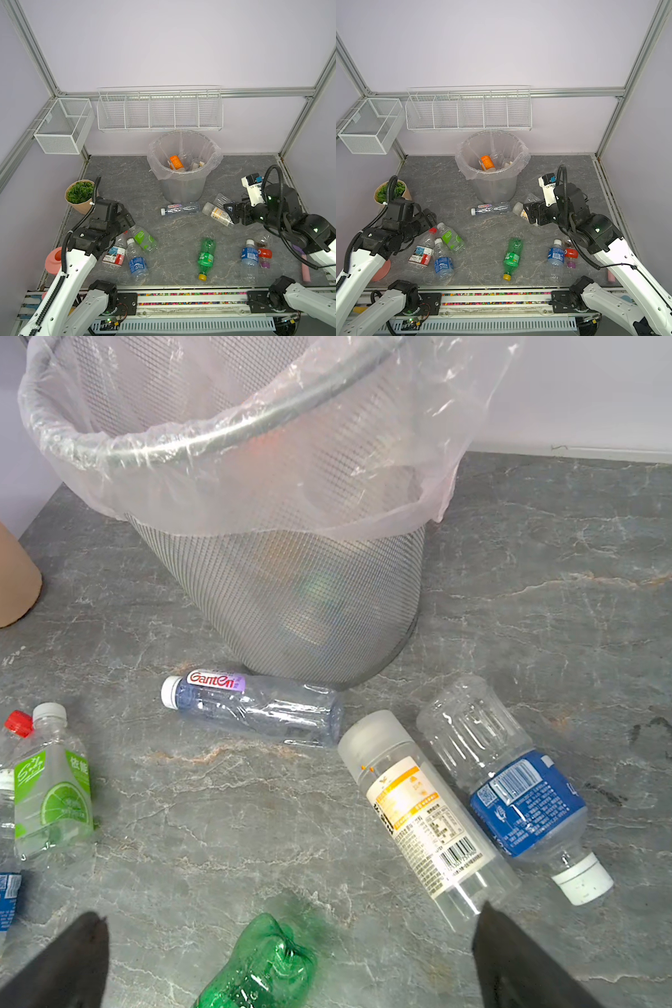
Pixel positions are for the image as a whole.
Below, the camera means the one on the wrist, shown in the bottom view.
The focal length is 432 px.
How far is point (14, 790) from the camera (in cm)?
42.0
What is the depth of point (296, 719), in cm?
38.1
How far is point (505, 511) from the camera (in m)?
0.48
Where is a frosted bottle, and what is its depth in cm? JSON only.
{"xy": [420, 812], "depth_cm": 31.0}
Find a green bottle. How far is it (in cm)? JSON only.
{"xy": [241, 1006], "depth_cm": 29.1}
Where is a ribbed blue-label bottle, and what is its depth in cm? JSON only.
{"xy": [515, 799], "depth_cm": 29.6}
